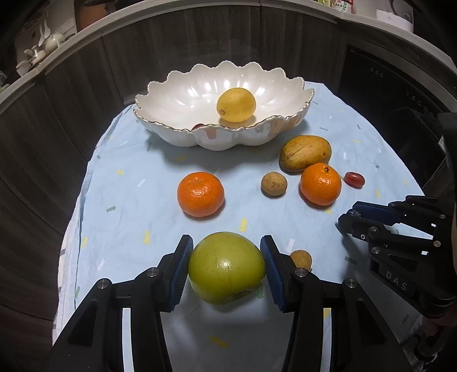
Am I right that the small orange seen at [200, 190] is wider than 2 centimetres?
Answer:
Yes
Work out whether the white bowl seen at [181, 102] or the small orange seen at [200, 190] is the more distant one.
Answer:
white bowl
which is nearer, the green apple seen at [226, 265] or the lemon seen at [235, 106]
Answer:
green apple
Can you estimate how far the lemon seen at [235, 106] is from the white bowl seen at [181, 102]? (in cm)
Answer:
14.2
